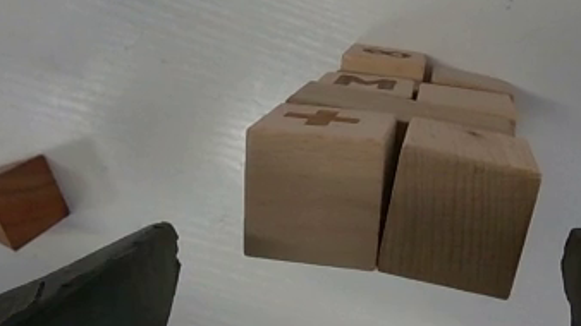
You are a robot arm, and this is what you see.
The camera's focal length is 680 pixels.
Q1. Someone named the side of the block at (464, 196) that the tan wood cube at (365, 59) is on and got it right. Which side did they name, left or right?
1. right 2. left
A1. 2.

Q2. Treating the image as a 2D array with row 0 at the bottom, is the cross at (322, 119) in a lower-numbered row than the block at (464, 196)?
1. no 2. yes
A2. 1.

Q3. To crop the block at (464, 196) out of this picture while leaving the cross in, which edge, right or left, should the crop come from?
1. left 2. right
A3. 2.

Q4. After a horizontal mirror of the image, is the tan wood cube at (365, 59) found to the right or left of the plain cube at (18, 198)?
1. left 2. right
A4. 1.

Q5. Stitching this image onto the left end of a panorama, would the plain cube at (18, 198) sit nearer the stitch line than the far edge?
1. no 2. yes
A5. 1.

